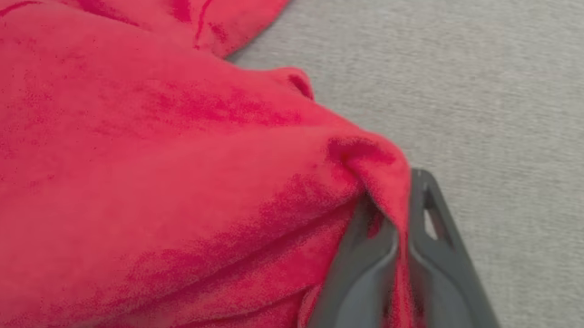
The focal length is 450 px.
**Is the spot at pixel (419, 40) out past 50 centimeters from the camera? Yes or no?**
No

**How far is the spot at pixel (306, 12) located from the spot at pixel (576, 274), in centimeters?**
17.4 centimeters

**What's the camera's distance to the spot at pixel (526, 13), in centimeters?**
23.4 centimeters

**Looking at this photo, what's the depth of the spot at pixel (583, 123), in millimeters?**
190 millimeters

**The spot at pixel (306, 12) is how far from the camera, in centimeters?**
22.8 centimeters

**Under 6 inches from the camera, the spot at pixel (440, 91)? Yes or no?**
No

